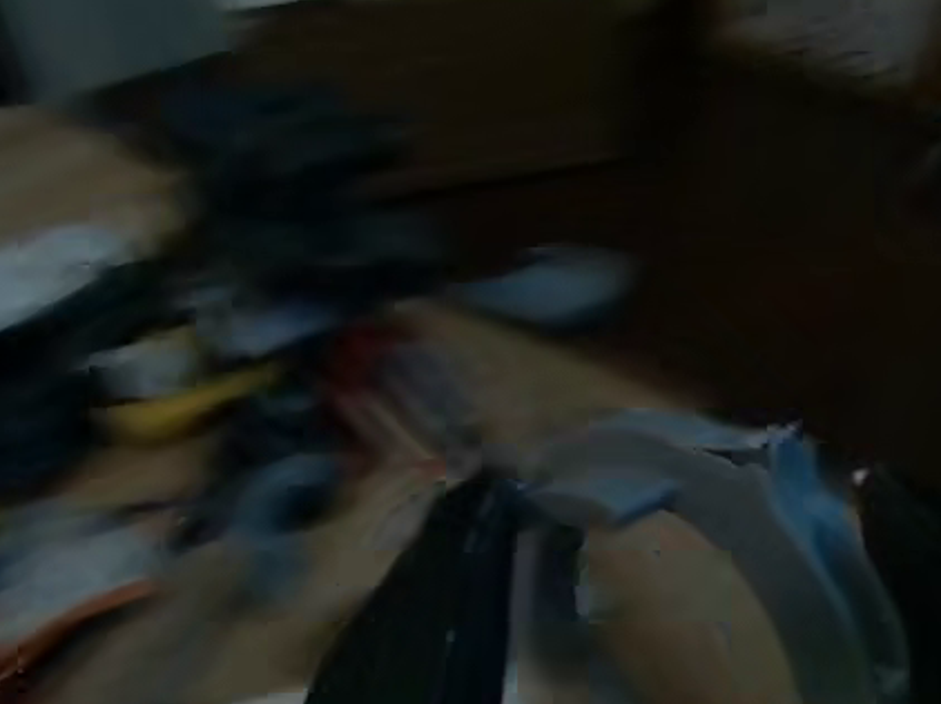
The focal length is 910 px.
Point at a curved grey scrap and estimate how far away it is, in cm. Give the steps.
Position in the image: (750, 489)
Edges: (601, 421), (906, 650)
Span in pixels = sqrt((906 - 601)**2 + (650 - 421)**2) = 381 px
Actual span ~ 4.0 cm
Depth = focal length * actual span / span in pixels = 910 * 4.0 / 381 = 9.6 cm
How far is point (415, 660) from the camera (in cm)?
7.4
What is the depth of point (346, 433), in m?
0.294
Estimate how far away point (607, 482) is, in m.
0.100
